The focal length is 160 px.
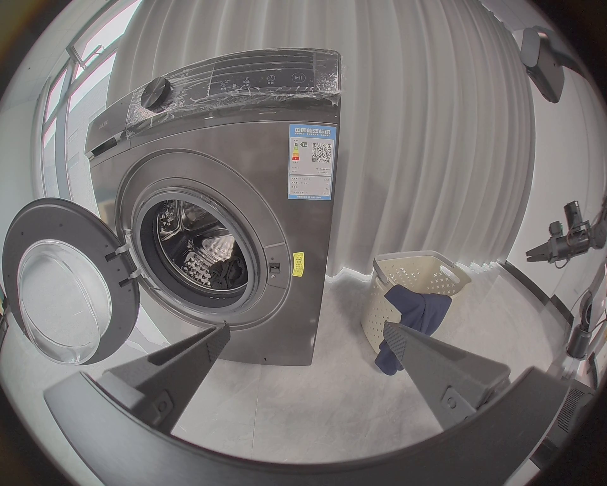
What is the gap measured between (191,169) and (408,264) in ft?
2.610

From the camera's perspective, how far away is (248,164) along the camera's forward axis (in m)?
0.224

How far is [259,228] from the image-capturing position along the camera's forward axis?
28.1cm

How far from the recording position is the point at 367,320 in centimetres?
62.5

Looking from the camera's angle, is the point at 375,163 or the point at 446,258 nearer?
the point at 446,258

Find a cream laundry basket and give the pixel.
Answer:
(387, 307)

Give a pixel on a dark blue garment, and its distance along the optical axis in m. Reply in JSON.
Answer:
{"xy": [414, 314], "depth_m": 0.367}

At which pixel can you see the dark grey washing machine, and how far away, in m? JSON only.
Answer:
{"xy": [253, 183], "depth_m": 0.238}

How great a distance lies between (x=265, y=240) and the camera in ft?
0.957

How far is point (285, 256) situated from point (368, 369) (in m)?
0.582

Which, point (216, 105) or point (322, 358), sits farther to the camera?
point (322, 358)

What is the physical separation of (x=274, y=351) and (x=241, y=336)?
0.119 m

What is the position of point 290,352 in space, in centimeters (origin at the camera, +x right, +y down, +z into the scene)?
(-3.9, 34.8, 46.0)

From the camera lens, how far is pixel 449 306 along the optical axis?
374mm

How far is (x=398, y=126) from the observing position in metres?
0.601

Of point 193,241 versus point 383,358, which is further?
point 193,241

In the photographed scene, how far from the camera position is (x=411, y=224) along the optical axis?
33.30 inches

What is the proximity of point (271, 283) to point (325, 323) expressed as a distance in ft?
1.690

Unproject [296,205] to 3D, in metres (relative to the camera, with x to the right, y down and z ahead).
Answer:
(-0.010, -0.058, 0.254)

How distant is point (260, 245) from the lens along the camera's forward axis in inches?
11.66
